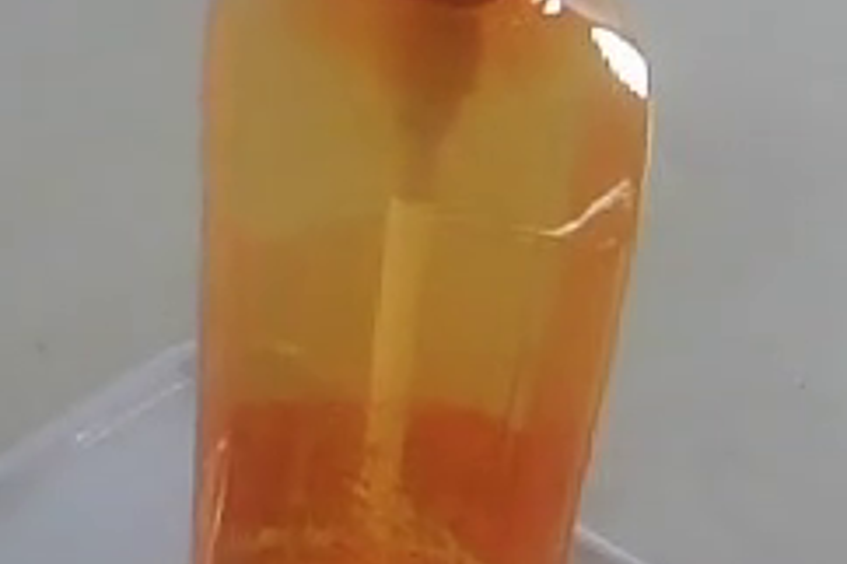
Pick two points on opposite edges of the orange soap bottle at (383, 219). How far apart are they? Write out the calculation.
Physical span ~ 7.1 cm
Opposite edges: (204, 214), (634, 227)
Span in pixels = sqrt((634 - 204)**2 + (227 - 214)**2) = 430 px
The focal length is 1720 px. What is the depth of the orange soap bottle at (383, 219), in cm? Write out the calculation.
Distance = focal length * physical span / span in pixels = 1720 * 7.1 / 430 = 28.4 cm
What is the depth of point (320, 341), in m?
0.29
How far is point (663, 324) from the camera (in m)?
0.56
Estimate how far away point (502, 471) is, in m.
0.30
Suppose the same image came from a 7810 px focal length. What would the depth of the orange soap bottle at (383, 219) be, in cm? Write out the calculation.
Distance = focal length * physical span / span in pixels = 7810 * 7.1 / 430 = 129.0 cm
